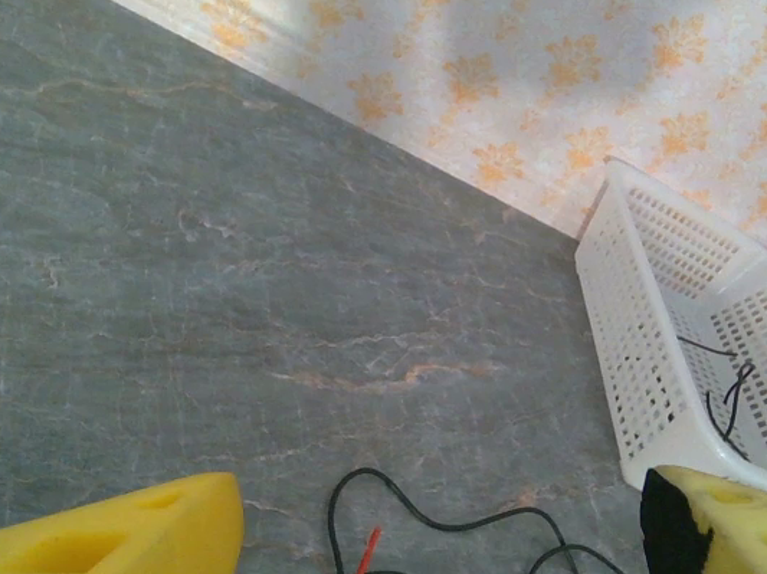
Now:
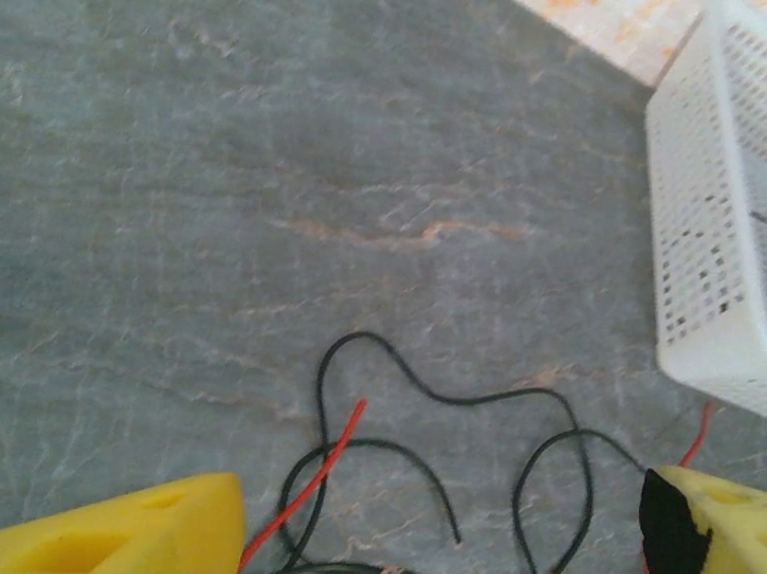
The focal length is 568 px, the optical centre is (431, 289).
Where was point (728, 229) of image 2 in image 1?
[661, 351]
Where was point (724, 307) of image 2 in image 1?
[670, 418]
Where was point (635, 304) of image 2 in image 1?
[594, 425]
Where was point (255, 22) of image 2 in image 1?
[248, 208]
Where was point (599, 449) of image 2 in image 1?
[587, 564]
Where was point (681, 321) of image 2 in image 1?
[637, 436]
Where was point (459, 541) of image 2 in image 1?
out of view
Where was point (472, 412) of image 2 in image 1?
[468, 537]
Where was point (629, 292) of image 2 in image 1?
[588, 415]
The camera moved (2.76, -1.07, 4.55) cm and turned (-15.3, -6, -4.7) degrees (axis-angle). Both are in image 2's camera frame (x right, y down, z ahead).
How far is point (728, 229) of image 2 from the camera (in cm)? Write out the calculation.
Same point in image 1: (661, 351)
Lens distortion: small
Without the rotation = (661, 351) rotated by (15.3, 6, 4.7) degrees = (734, 220)
Disparity in y = 220 - 229 = -9 px, too small to triangulate
Estimated depth ~ 34.2 cm
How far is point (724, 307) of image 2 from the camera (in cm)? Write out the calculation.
Same point in image 1: (670, 418)
Lens distortion: small
Without the rotation = (670, 418) rotated by (15.3, 6, 4.7) degrees = (730, 289)
Disparity in y = 289 - 307 = -18 px
Pixels from centre = 289 - 289 = 0 px
Depth = (focal length * move down - pixels from centre * move ahead) / disparity = (568 * (-1.07) - 0 * 4.55) / (-18) = (-607.76 - 0) / (-18) = -607.76 / (-18) = 33.8 cm
